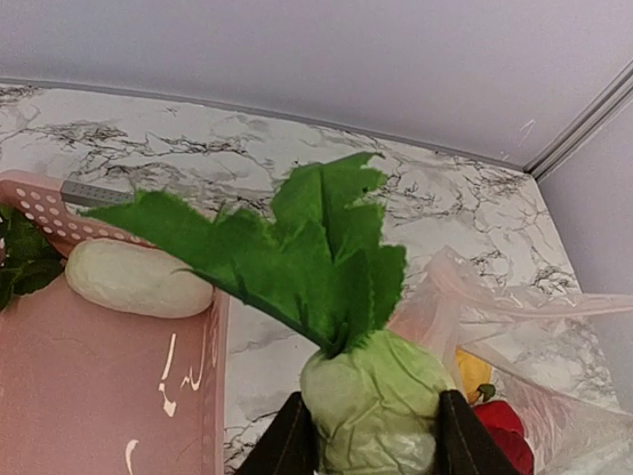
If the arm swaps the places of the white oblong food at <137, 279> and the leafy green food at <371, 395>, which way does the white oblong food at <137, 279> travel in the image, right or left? right
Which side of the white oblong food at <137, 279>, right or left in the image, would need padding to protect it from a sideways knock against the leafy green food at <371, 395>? right
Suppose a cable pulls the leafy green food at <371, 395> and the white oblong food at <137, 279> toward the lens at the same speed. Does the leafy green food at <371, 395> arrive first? yes
